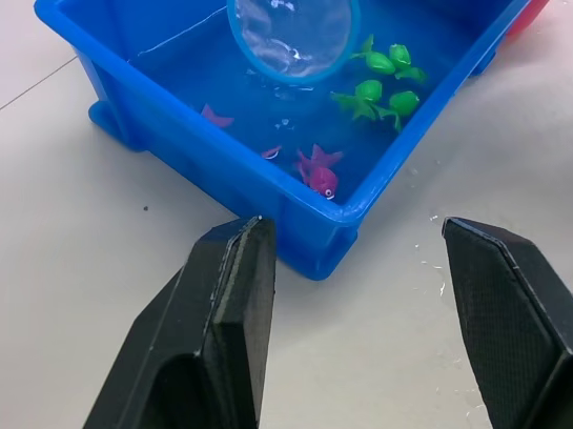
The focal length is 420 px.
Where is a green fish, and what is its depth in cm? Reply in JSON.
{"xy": [379, 62], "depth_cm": 28.1}
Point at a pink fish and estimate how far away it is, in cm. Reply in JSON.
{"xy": [315, 168], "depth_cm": 24.8}
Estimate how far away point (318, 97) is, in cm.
26.6
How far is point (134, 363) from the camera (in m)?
0.06
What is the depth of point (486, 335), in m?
0.07
